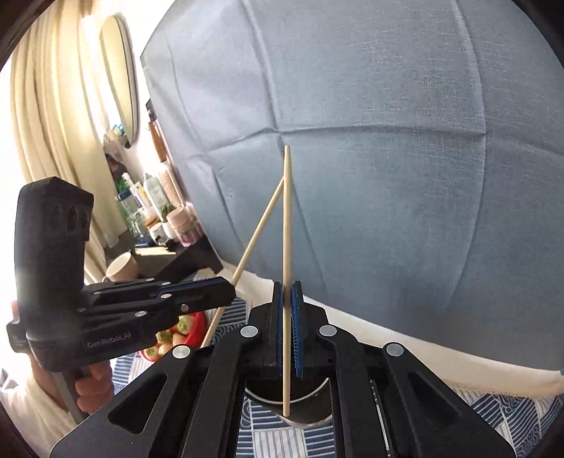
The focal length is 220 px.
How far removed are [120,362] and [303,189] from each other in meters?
0.563

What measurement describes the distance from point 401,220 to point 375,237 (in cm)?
4.0

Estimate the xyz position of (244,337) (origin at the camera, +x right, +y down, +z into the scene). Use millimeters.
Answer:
(-14, 40, 73)

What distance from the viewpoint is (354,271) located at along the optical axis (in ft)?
0.909

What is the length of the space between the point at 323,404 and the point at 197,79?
0.449 metres

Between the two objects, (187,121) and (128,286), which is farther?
(187,121)

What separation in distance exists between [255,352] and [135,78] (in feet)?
2.243

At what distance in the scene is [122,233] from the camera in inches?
35.07

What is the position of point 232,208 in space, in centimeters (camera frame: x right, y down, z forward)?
(-9.2, -3.8, 40.0)

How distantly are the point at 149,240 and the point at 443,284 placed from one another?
808 mm

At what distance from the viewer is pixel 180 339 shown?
308 millimetres

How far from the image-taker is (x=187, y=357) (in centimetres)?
6.1

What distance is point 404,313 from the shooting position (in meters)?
0.255

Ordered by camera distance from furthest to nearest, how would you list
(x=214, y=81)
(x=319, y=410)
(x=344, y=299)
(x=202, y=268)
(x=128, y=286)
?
(x=202, y=268) > (x=344, y=299) > (x=214, y=81) > (x=319, y=410) > (x=128, y=286)

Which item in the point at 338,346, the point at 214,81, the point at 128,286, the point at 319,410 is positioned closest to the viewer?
the point at 338,346

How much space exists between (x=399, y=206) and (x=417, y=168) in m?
0.043

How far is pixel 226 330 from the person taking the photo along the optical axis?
15.59 inches

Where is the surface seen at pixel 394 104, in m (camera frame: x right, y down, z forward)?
(0.089, -0.099, 0.136)

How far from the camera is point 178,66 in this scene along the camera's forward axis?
264 mm

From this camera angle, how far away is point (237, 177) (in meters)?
0.331

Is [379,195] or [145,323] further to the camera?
[379,195]

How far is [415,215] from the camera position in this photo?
177 mm
